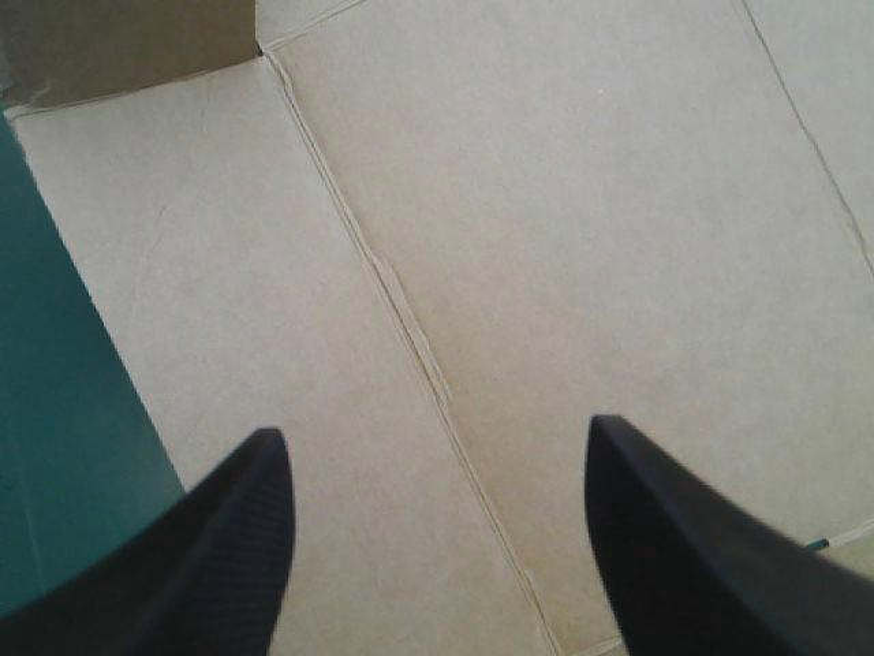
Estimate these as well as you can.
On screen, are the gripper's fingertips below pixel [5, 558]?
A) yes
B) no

B)

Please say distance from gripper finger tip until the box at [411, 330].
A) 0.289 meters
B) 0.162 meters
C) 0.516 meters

B)

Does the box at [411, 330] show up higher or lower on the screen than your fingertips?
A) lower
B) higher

B)

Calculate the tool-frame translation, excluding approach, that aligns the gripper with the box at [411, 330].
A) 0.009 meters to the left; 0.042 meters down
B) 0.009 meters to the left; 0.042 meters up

A)

